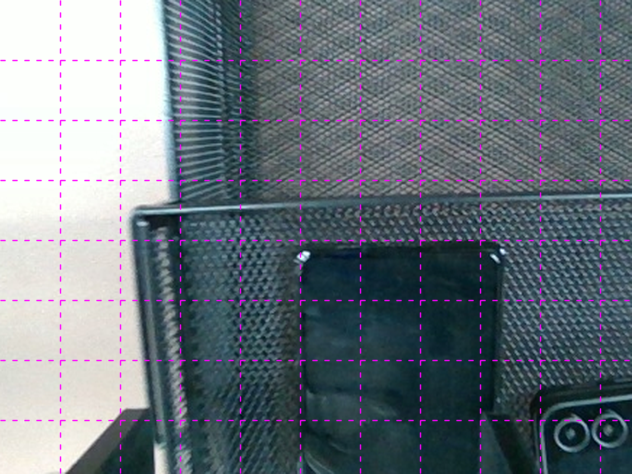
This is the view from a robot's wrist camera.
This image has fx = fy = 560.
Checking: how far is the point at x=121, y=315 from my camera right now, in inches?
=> approximately 14 inches
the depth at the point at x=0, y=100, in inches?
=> approximately 13 inches
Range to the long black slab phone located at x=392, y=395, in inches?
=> approximately 8 inches
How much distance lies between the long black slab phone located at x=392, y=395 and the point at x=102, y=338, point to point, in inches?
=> approximately 8 inches
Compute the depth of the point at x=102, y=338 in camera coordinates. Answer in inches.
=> approximately 14 inches
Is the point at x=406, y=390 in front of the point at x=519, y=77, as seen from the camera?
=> yep
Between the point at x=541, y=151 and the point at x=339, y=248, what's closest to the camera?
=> the point at x=339, y=248
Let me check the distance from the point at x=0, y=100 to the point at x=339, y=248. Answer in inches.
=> approximately 10 inches
